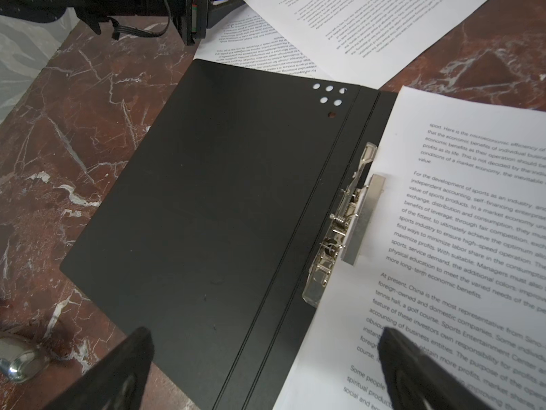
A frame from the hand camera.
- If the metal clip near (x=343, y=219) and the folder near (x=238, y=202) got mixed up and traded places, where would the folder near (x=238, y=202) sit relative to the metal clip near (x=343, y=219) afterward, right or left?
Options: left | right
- right
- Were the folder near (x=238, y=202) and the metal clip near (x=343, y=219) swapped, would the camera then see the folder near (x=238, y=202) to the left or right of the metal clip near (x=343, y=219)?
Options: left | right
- right
